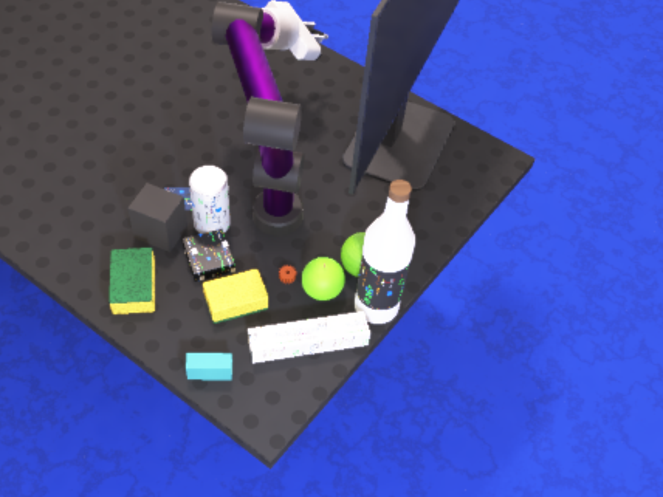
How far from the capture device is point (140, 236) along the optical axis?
1434 millimetres

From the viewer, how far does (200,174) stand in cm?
138.8

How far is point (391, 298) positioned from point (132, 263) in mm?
441

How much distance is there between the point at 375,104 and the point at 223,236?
0.36 metres

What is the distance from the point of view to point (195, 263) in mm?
1393

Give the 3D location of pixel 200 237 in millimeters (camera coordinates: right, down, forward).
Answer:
(-231, -19, 1428)

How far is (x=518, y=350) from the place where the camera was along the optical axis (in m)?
2.08

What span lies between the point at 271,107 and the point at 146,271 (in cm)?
36.6

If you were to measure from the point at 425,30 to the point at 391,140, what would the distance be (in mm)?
235

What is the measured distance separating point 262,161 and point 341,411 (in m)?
0.82

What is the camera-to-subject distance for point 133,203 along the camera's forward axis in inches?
54.63

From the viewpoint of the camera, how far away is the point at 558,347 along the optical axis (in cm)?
209.1

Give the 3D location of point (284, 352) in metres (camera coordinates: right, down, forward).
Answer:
(-0.076, 0.167, 1.305)

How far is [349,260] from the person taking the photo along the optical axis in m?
1.39

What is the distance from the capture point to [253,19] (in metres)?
1.39

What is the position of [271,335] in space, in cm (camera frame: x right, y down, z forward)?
(-9.6, 14.0, 130.1)

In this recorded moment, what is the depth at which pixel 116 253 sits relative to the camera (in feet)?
4.53

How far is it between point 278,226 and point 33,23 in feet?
2.62
